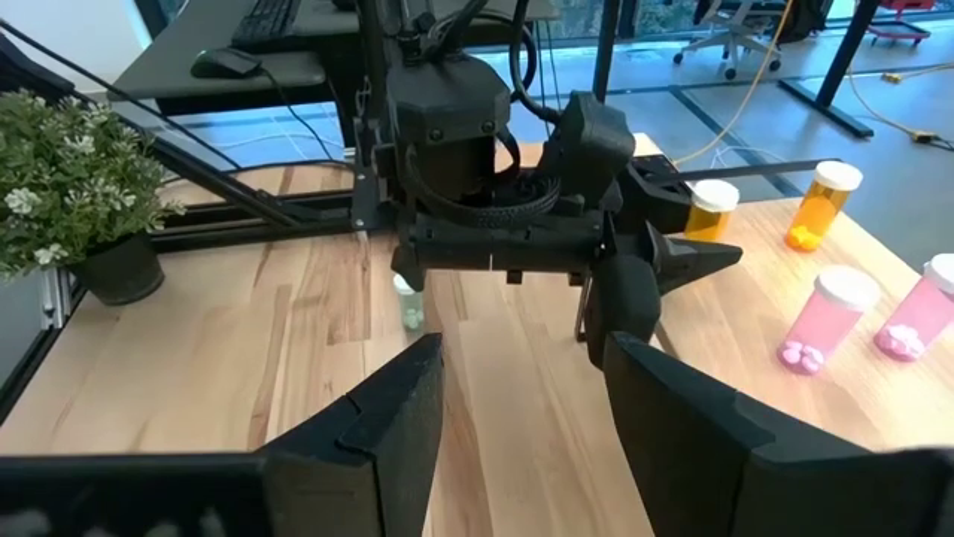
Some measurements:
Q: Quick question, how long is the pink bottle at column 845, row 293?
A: 65 mm.
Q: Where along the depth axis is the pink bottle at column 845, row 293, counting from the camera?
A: 235 mm.
